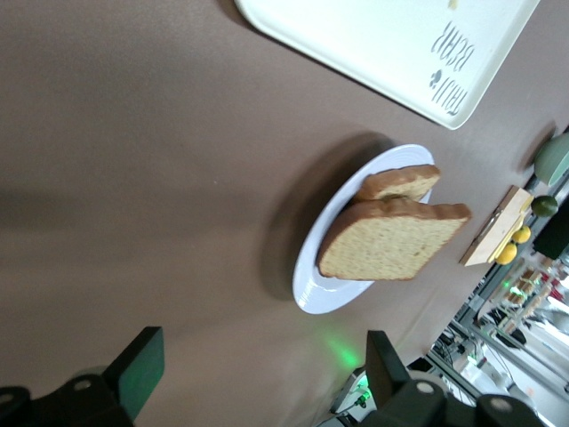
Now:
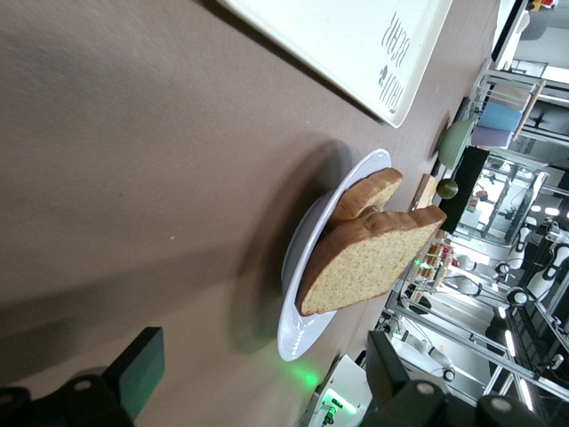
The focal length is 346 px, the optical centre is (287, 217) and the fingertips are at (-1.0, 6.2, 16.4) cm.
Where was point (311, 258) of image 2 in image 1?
[332, 226]
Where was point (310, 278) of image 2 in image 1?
[327, 242]
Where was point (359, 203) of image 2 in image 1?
[377, 186]
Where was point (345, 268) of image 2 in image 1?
[359, 240]
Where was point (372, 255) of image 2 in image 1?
[388, 235]
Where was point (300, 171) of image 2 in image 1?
[334, 153]
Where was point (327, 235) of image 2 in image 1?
[346, 208]
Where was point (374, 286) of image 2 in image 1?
[395, 267]
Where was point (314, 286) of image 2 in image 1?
[330, 250]
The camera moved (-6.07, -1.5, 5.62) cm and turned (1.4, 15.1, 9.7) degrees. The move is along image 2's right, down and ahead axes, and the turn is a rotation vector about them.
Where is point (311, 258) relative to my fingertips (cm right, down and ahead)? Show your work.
Same point in image 1: (332, 226)
Lens distortion: small
With the camera's turn undone = (332, 226) rotated by (-1.4, -15.1, -9.7) degrees = (242, 235)
Parallax in x = 242 - 311 = -69 px
Pixels from centre = 242 - 287 = -45 px
Depth = (focal length * move right - pixels from centre * move ahead) / parallax = (346 * (-6.07) - (-45) * 5.62) / (-69) = (-2100.22 - (-252.9)) / (-69) = -1847.32 / (-69) = 26.8 cm
Right of the camera = (x - centre x) * depth / focal length = (311 - 287) * 26.8 / 346 = 1.9 cm
Down from the camera = (y - centre y) * depth / focal length = (258 - 217) * 26.8 / 346 = 3.2 cm
Offset = (right, down, depth) - fingertips = (1.9, 3.2, 26.8) - (-1.0, 6.2, 16.4) = (2.9, -3.0, 10.4) cm
If I closed now, would that point be between the fingertips? no
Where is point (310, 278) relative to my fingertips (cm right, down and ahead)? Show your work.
Same point in image 1: (327, 242)
Lens distortion: small
With the camera's turn undone = (327, 242) rotated by (-1.4, -15.1, -9.7) degrees = (240, 251)
Parallax in x = 240 - 310 = -70 px
Pixels from centre = 240 - 287 = -47 px
Depth = (focal length * move right - pixels from centre * move ahead) / parallax = (346 * (-6.07) - (-47) * 5.62) / (-70) = (-2100.22 - (-264.14)) / (-70) = -1836.08 / (-70) = 26.2 cm
Right of the camera = (x - centre x) * depth / focal length = (310 - 287) * 26.2 / 346 = 1.7 cm
Down from the camera = (y - centre y) * depth / focal length = (278 - 217) * 26.2 / 346 = 4.6 cm
Offset = (right, down, depth) - fingertips = (1.7, 4.6, 26.2) - (-1.0, 6.2, 16.4) = (2.7, -1.6, 9.8) cm
If I closed now, would that point be between the fingertips? no
